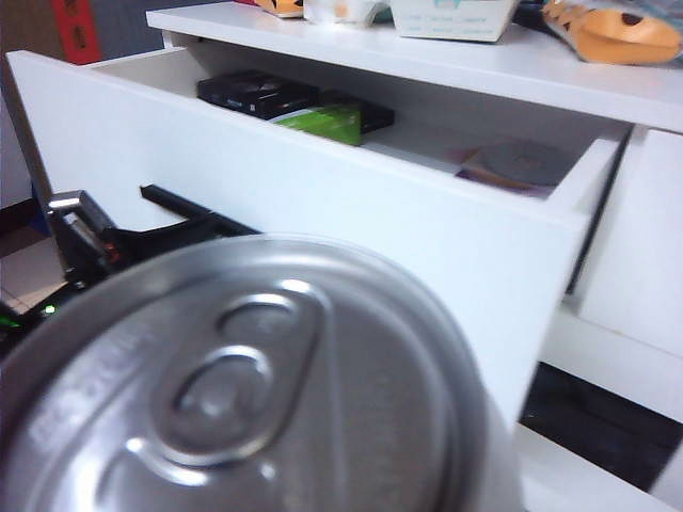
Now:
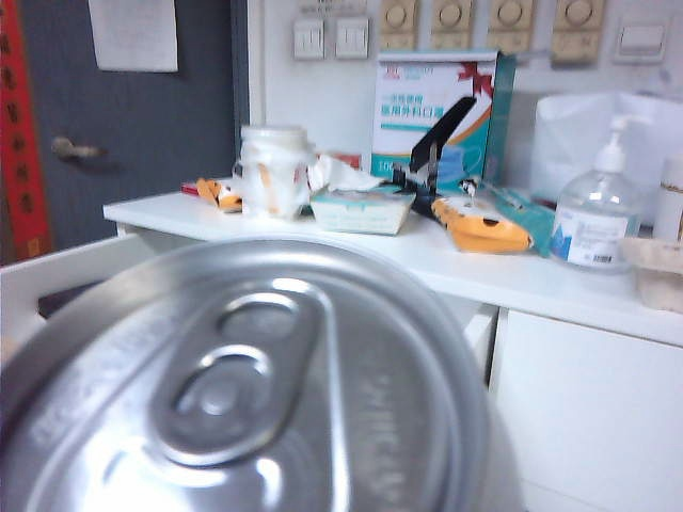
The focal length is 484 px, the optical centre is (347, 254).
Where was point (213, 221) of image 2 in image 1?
[271, 25]
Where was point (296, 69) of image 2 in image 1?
out of view
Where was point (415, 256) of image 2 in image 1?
[523, 65]
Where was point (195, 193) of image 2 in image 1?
[250, 2]
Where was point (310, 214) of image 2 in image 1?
[387, 21]
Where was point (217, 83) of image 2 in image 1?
out of view
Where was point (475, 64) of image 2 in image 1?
out of view
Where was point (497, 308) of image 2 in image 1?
[630, 129]
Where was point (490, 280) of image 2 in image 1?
[627, 91]
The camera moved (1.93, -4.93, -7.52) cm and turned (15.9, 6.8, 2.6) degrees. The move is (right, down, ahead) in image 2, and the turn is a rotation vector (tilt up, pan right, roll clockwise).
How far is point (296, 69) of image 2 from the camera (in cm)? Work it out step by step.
In image 1: out of view, so can't triangulate
Estimated depth ≈ 132.1 cm
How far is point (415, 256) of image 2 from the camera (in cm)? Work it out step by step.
In image 1: (523, 65)
Lens distortion: small
Corrected for the turn = (523, 65) rotated by (-15.9, -6.8, -2.6) degrees = (446, 206)
Parallax in y = 206 − 256 = -50 px
Pixels from centre = 206 − 254 = -48 px
Depth = (focal length × move down − pixels from centre × move ahead) / parallax = (484 × (-4.93) − (-48) × (-7.52)) / (-50) = (-2386.12 − 360.96) / (-50) = -2747.08 / (-50) = 54.9 cm
